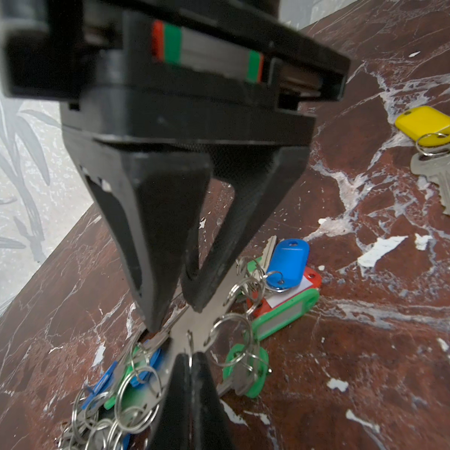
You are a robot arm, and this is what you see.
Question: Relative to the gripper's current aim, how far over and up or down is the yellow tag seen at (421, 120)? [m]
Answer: right by 0.166 m, then up by 0.069 m

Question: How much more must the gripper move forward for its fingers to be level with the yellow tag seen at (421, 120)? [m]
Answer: 0.128 m

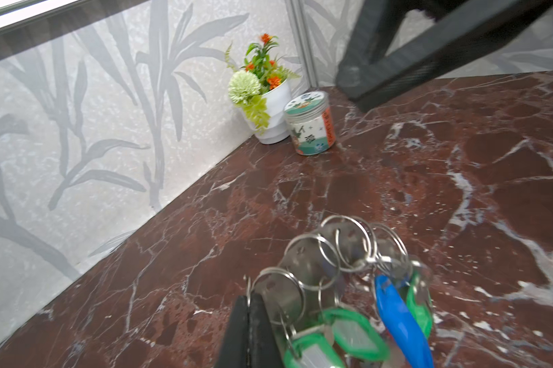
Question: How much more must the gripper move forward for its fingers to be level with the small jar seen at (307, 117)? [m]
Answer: 0.339 m

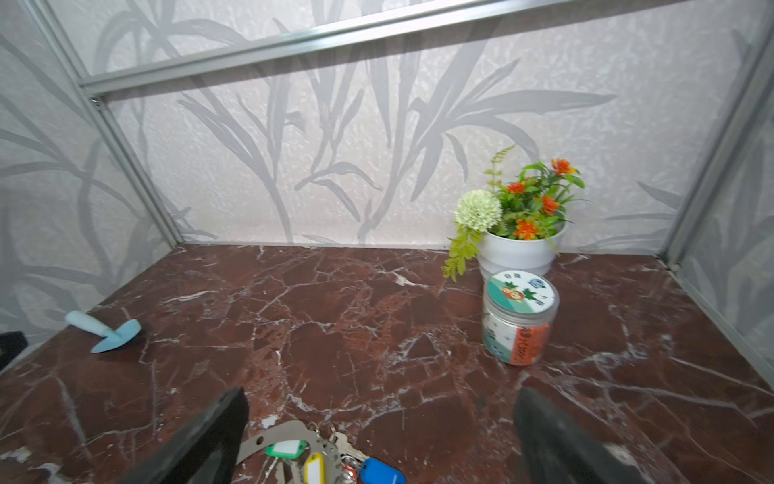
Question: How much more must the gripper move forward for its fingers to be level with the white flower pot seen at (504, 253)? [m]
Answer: 0.286 m

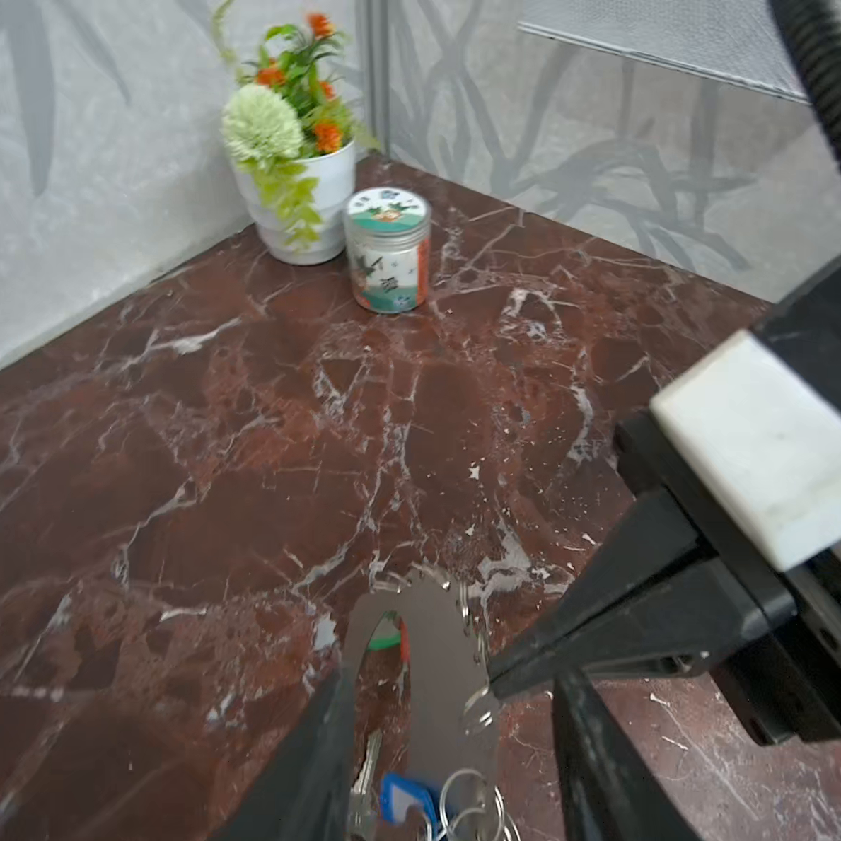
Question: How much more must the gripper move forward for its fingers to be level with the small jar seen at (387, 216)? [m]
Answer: 0.427 m

